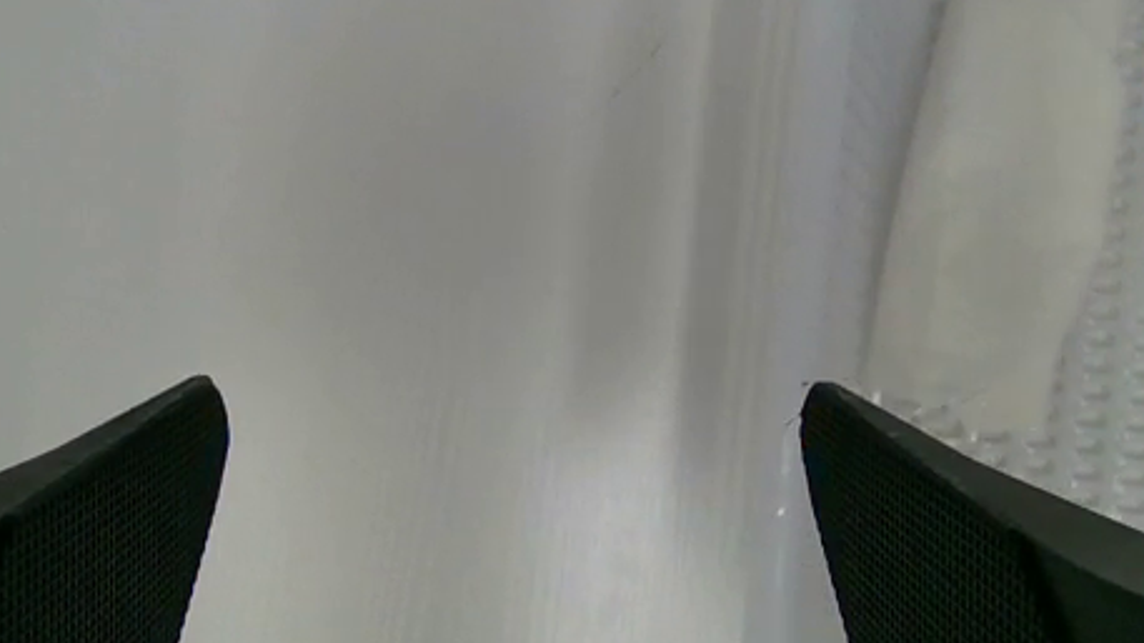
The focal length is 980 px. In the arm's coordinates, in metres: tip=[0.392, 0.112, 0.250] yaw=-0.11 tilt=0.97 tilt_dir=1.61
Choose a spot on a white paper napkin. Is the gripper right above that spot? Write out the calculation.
White paper napkin: pixel (997, 238)
Spot straight below the gripper: (643, 383)
Offset right in the picture: about 0.125 m
Offset up in the picture: about 0.051 m
Picture right, in the arm's axes = (cos(yaw), sin(yaw)) = (cos(-0.11), sin(-0.11)) = (0.994, -0.110)
Picture up, in the arm's axes = (-sin(yaw), cos(yaw)) = (0.110, 0.994)
Move = offset right * picture right + offset up * picture up = 0.125 * (0.994, -0.110) + 0.051 * (0.110, 0.994) = (0.130, 0.037) m
Target = tip + move = (0.392, 0.112) + (0.130, 0.037) = (0.522, 0.149) m
Distance to move = sqrt(0.130^2 + 0.037^2) = 0.135 m
Lined up (within 0.02 m)? 0.135 >= 0.02, so no
